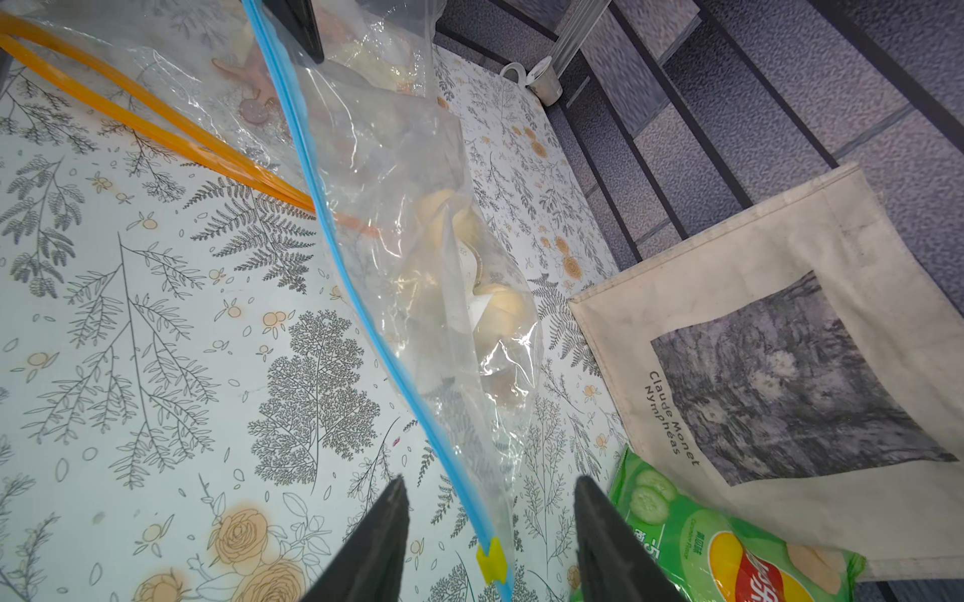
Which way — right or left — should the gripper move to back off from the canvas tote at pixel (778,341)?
Left

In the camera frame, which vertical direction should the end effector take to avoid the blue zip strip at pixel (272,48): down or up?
Down

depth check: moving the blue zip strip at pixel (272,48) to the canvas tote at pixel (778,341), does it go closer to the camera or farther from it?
Farther

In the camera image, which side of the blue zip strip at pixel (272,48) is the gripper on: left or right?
Right

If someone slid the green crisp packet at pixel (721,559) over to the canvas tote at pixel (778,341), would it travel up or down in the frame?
Up

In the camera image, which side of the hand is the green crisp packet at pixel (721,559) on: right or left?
Right

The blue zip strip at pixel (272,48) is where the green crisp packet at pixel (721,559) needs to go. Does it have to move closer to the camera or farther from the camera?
Closer

